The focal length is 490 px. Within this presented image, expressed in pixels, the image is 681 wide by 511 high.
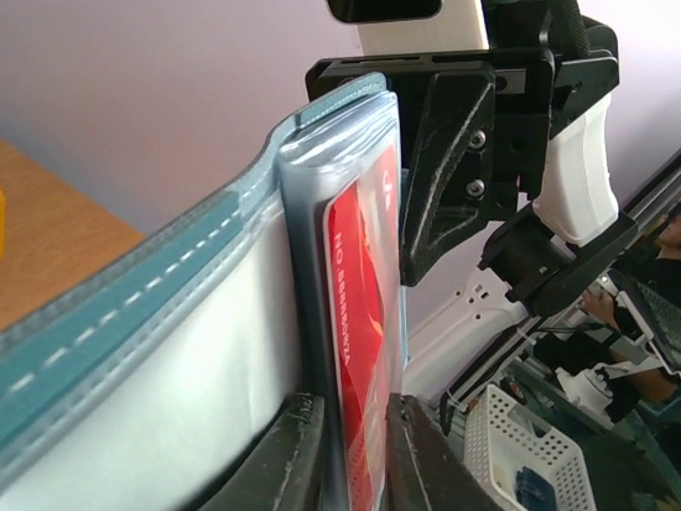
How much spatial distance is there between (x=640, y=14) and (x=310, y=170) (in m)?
0.754

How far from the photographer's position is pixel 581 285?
45.6 centimetres

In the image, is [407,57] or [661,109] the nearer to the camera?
[407,57]

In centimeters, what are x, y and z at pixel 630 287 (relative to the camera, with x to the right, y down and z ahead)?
(43.1, 4.8, 70.4)

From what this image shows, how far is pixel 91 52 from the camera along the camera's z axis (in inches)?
28.42

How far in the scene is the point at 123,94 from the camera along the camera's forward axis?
0.739 metres

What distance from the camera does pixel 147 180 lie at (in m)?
0.783

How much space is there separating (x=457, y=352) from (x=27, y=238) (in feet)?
1.794

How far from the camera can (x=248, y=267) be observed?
71mm

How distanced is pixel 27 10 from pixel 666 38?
0.907 m

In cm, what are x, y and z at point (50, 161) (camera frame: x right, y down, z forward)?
(-46.9, -15.2, 78.6)

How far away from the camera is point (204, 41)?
0.701 metres

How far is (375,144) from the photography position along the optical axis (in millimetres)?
99

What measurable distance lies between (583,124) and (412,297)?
526mm

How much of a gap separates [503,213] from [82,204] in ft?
2.318

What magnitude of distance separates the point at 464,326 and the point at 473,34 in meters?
0.348

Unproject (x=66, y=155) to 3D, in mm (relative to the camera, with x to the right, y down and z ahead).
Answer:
(-440, -161, 780)

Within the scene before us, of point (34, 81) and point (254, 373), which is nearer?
point (254, 373)

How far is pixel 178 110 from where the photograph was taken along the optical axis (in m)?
0.740

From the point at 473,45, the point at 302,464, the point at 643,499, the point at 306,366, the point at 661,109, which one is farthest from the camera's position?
the point at 643,499

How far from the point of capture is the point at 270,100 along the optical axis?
722 millimetres

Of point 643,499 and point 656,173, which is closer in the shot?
point 656,173

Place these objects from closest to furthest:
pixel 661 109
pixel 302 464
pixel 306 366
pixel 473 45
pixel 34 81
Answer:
pixel 302 464, pixel 306 366, pixel 473 45, pixel 661 109, pixel 34 81
